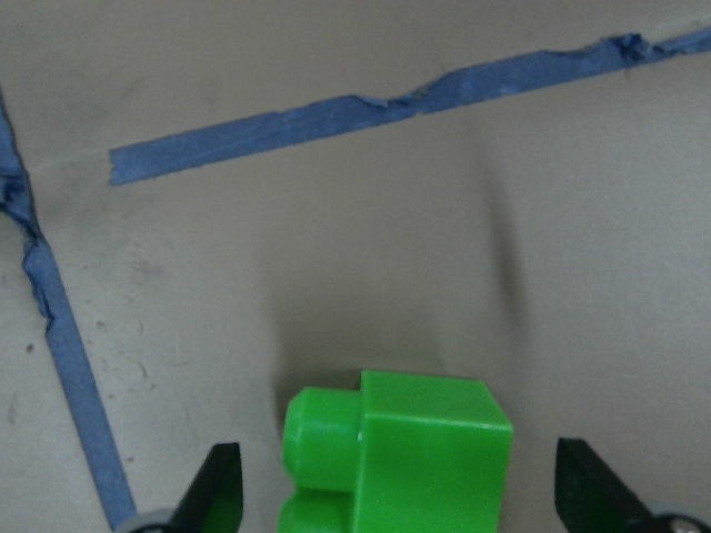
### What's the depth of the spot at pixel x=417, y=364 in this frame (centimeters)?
15.9

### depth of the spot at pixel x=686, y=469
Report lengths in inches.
6.6

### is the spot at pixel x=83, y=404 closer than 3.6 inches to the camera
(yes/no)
no

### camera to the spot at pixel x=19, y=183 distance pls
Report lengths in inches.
5.8

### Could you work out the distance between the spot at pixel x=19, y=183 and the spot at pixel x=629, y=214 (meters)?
0.177

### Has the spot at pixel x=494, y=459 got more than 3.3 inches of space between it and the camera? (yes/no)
yes

